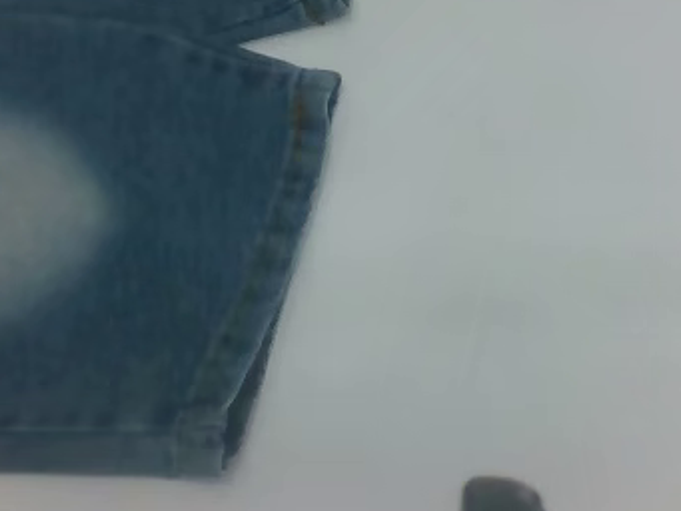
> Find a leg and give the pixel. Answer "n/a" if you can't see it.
x=268, y=264
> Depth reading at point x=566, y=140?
Point x=566, y=140 sits about 50.1 cm away.
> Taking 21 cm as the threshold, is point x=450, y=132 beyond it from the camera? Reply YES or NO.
YES
